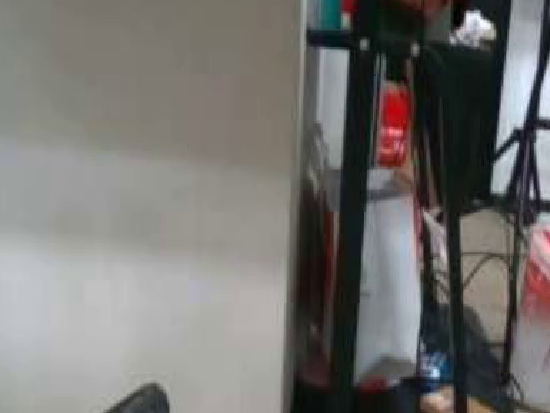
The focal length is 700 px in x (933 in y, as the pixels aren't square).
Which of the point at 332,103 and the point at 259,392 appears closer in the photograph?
the point at 259,392

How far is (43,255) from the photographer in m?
0.956

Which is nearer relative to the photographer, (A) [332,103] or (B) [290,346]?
(B) [290,346]

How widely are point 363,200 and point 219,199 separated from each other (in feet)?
0.747

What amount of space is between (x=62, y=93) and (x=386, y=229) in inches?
19.86

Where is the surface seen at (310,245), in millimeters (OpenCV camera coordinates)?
(64, 50, 1174)

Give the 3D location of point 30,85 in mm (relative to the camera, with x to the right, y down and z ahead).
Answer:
(-286, -105, 917)

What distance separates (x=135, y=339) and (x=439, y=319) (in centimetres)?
80.5

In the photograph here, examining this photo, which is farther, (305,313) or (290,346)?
(305,313)

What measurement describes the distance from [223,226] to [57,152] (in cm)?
21.1

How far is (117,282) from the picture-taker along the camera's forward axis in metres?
0.954

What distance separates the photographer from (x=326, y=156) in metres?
1.250

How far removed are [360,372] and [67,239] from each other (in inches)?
19.26

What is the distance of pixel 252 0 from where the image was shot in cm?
87.3

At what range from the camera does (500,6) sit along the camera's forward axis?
8.910 ft

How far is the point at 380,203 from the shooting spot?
1.128 m

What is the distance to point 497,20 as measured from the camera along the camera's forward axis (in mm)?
2730

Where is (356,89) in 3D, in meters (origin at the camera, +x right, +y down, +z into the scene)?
(0.119, -0.122, 1.003)

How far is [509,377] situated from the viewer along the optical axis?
139.1cm

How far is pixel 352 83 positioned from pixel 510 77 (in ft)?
6.604

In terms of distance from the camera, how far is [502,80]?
109.41 inches
